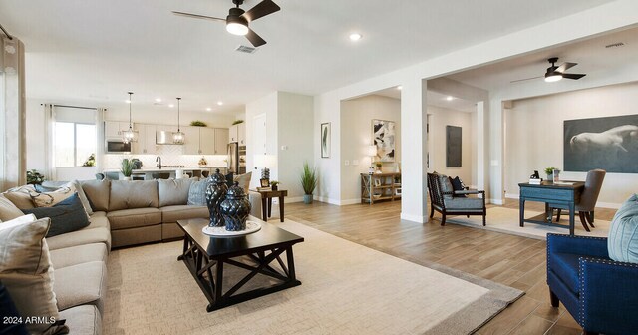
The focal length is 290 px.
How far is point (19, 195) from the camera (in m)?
2.85
